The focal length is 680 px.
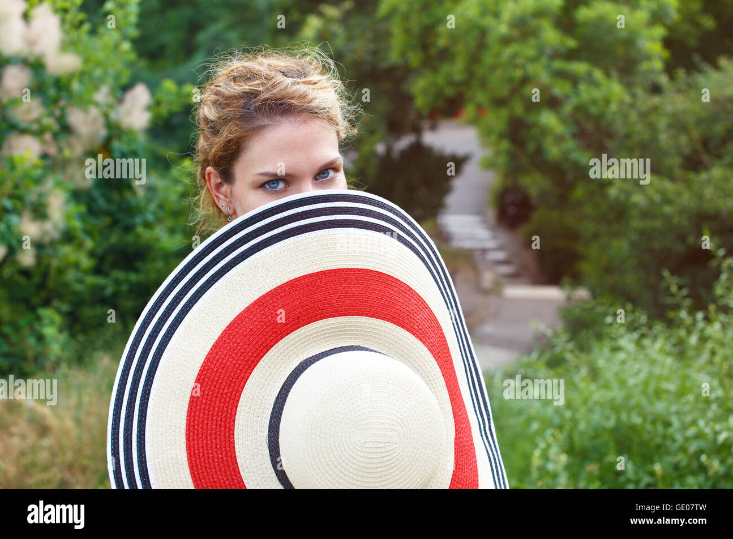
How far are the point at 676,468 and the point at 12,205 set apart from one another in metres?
4.00

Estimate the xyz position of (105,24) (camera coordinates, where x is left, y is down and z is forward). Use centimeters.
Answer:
(239, -225, 627)

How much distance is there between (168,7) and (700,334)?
13.5m

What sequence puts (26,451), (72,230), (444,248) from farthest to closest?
(444,248), (72,230), (26,451)

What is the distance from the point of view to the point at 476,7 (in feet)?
23.3

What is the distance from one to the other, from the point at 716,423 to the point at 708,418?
0.26ft

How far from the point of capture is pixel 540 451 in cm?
351

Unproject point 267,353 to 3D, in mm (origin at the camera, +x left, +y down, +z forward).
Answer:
(154, 131, 1066)

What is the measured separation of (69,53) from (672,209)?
196 inches

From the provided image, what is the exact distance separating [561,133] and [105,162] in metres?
4.53

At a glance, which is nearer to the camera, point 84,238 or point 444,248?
point 84,238

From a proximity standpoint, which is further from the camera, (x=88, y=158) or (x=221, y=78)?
(x=88, y=158)

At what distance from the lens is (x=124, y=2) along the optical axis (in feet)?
17.7

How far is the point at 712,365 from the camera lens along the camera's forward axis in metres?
3.89

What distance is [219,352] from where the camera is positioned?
1.06 meters

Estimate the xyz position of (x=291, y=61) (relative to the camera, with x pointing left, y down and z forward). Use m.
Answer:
(0.19, -0.52, 1.72)

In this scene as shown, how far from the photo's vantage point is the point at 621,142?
7.00 metres

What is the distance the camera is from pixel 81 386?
4223mm

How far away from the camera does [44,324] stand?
482 cm

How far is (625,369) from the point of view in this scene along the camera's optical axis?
4.01 metres

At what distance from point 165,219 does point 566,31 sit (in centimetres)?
488
